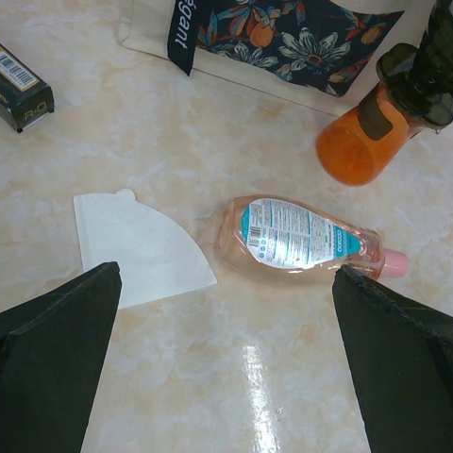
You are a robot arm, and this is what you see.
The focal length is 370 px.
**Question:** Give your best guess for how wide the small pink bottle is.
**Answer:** Somewhere near 7.3 cm.

